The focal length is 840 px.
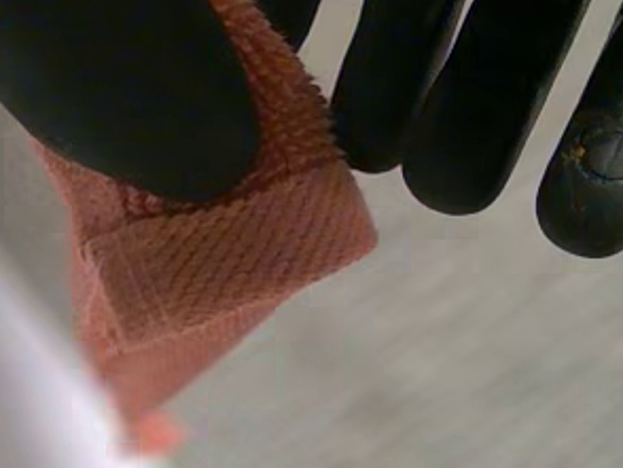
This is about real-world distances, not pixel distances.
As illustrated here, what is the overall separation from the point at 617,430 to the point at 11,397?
1.350ft

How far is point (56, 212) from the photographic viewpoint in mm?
643

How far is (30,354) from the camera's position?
60.4 cm

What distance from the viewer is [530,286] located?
0.582 meters

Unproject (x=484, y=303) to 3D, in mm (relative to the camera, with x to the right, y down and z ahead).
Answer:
(122, 49, 589)

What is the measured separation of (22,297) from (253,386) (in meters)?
0.191

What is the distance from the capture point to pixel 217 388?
626mm

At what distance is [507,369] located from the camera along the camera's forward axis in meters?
0.588

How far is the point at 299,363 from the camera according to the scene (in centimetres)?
61.4

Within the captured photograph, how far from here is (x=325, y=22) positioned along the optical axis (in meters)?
0.602

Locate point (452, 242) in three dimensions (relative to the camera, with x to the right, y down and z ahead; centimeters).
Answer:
(10.0, 0.6, 59.1)

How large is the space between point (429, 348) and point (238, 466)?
0.169 metres

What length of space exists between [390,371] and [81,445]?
0.725 feet

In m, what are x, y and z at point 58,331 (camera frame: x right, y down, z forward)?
(-0.194, 0.075, 0.647)

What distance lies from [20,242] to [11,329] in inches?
3.03

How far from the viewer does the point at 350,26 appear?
59.9cm

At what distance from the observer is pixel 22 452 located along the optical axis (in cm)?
52.2
